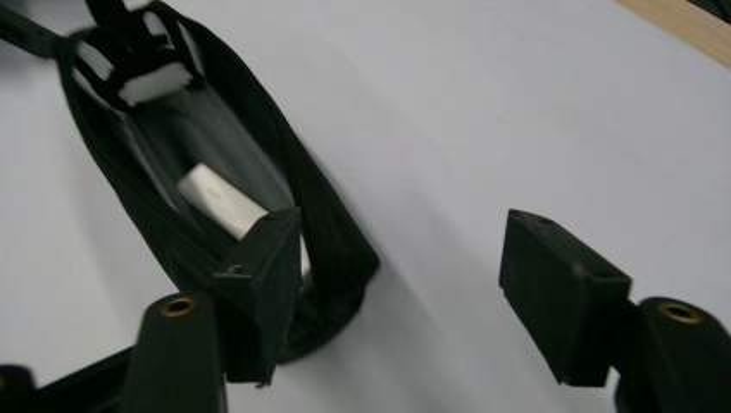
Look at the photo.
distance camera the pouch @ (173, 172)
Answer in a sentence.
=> The pouch @ (173, 172) has a depth from the camera of 22.4 centimeters.
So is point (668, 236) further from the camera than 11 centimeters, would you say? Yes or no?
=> Yes
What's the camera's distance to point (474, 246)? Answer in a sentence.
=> Point (474, 246) has a depth from the camera of 20.8 centimeters.
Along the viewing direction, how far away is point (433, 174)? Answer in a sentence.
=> In this image, the depth of point (433, 174) is roughly 22.9 centimeters.
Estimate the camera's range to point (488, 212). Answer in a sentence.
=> Measured from the camera, point (488, 212) is 21.8 centimeters away.
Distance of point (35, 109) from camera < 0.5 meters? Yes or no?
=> Yes
